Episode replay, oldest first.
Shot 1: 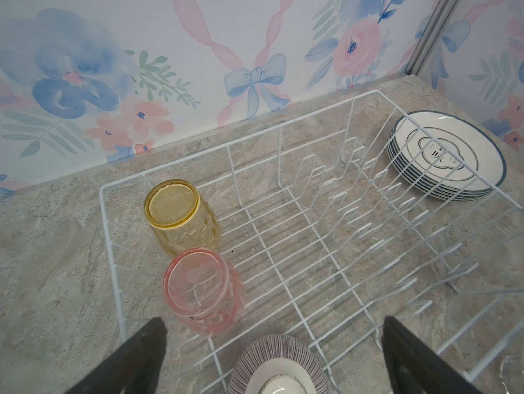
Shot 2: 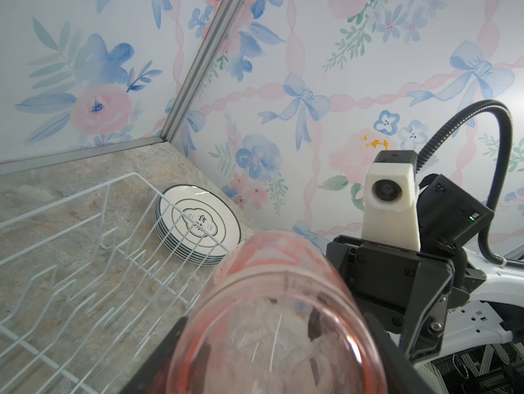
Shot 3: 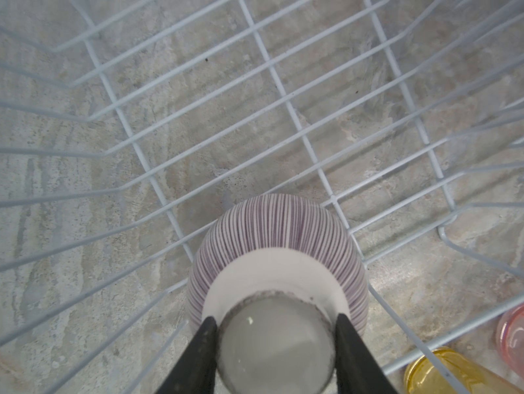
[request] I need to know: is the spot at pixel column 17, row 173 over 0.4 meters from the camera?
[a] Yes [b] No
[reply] b
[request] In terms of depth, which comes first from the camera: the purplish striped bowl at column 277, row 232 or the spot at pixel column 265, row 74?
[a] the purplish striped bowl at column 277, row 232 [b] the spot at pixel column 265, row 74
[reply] a
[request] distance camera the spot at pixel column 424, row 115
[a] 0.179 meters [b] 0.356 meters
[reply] a
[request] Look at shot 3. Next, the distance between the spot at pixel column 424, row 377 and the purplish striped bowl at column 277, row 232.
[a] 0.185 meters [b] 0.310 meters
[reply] a
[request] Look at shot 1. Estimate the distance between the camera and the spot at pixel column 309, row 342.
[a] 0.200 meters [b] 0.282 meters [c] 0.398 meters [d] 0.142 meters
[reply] b
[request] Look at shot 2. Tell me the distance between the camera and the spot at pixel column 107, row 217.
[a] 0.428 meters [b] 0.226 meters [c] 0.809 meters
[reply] a
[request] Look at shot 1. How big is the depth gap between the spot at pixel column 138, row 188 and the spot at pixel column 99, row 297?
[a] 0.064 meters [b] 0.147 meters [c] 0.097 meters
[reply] c
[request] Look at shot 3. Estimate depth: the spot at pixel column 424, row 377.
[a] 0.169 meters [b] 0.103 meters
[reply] a
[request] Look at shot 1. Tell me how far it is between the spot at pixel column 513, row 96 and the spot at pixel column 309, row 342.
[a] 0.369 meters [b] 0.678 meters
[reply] b
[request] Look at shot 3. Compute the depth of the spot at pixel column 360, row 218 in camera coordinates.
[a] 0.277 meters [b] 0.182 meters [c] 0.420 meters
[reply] b
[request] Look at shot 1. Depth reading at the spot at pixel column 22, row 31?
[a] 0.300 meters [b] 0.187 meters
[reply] a
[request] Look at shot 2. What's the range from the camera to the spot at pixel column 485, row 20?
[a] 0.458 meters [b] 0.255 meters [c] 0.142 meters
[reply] a
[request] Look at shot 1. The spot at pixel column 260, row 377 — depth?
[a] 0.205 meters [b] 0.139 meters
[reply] a
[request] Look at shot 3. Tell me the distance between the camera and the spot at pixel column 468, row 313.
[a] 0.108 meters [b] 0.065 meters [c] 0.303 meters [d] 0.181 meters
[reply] d
